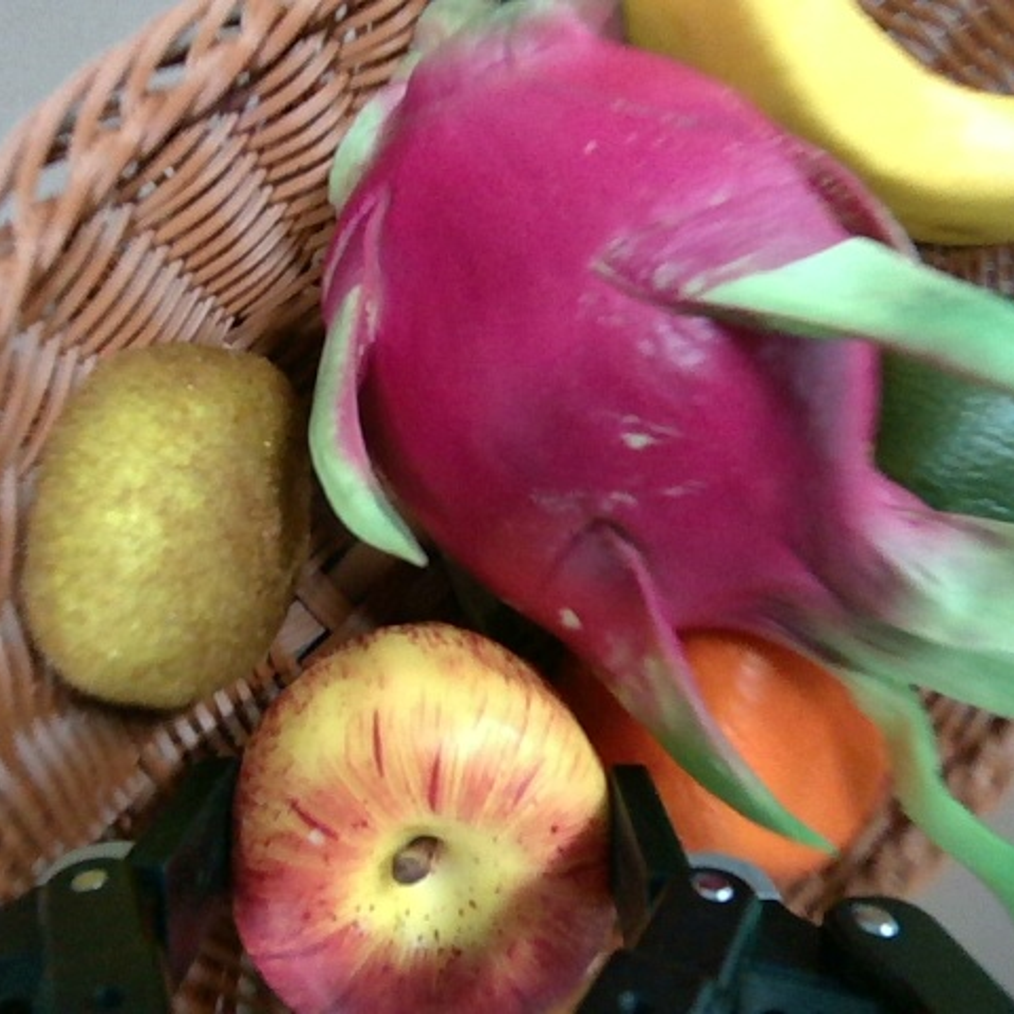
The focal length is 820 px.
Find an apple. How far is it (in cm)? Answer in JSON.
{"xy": [423, 808], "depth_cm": 12.8}
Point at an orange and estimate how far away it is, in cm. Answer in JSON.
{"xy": [786, 712], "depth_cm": 16.3}
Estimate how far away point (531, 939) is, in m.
0.134
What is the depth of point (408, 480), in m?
0.141
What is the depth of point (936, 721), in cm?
21.3
